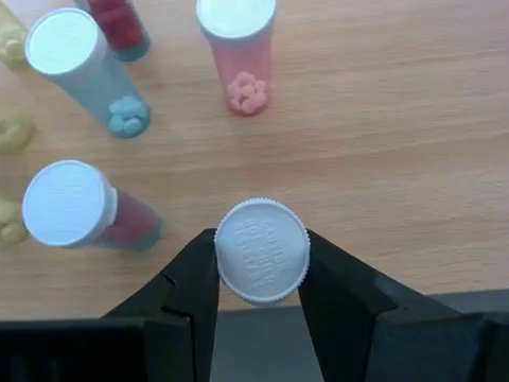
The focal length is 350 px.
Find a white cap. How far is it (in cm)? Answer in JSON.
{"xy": [261, 232], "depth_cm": 9.5}
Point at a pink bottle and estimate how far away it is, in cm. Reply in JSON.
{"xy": [238, 21], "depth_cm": 11.1}
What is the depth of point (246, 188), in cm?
16.4
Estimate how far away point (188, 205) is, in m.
0.165
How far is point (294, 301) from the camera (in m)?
0.152
